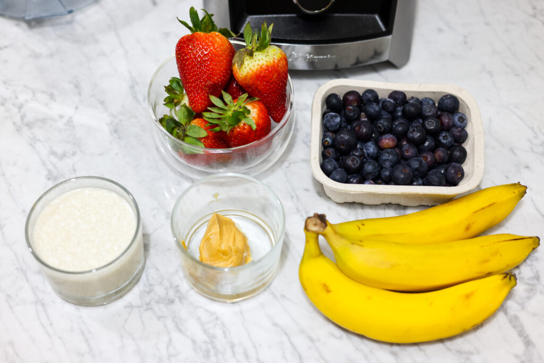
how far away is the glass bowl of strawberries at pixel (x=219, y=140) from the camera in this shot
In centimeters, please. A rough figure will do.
Its depth is about 70 centimeters.
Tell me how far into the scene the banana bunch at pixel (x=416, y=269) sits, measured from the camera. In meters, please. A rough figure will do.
It's 0.62 meters away.
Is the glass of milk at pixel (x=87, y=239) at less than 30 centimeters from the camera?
Nope.
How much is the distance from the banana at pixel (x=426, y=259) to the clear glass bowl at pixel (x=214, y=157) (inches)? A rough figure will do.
Just about 8 inches.
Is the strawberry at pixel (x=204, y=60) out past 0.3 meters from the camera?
Yep.
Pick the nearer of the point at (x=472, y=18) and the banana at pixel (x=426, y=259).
The banana at pixel (x=426, y=259) is nearer.
